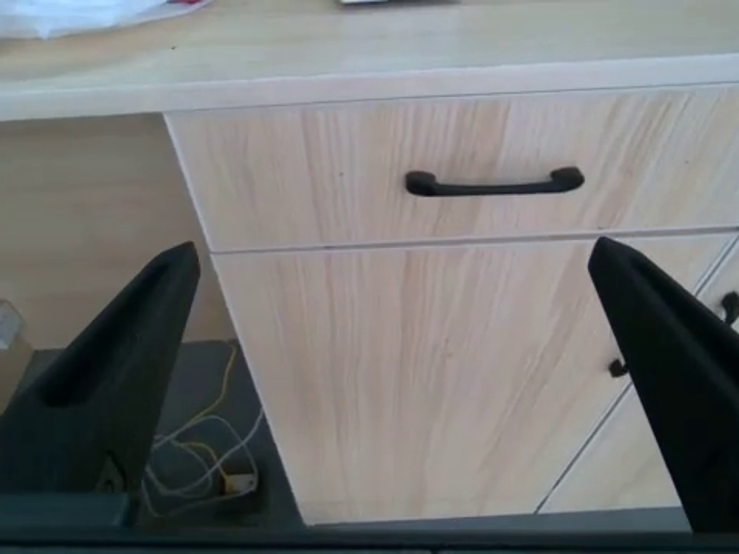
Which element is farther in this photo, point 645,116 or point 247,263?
point 247,263

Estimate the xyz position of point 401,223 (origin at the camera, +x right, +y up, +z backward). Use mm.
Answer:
(25, 44, -424)

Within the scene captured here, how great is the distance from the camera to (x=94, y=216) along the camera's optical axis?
3.305 ft

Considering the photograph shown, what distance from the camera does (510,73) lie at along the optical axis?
332mm

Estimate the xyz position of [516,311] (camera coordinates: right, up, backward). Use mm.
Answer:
(156, -38, -545)

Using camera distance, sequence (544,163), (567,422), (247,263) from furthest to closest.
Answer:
1. (567,422)
2. (247,263)
3. (544,163)

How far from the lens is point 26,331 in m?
1.28

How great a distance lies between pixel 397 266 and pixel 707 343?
0.38 metres

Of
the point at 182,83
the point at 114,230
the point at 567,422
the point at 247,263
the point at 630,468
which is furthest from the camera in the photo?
the point at 114,230

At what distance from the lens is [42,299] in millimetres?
1192

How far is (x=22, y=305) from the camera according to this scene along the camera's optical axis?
3.950ft

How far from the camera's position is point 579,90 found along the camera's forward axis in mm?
339

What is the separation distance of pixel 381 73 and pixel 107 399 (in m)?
0.30

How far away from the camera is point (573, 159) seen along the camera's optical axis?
384mm

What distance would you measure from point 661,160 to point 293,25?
0.30 metres

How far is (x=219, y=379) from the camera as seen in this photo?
124.9 cm

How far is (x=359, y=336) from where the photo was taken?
1.836ft

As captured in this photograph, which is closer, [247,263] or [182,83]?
[182,83]

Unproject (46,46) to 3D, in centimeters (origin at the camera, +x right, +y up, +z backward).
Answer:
(-22.6, 16.1, -34.7)

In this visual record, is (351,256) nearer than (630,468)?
Yes

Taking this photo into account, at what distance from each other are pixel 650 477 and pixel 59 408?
3.542 feet

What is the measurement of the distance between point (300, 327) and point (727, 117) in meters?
0.41

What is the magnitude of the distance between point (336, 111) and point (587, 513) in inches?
40.57
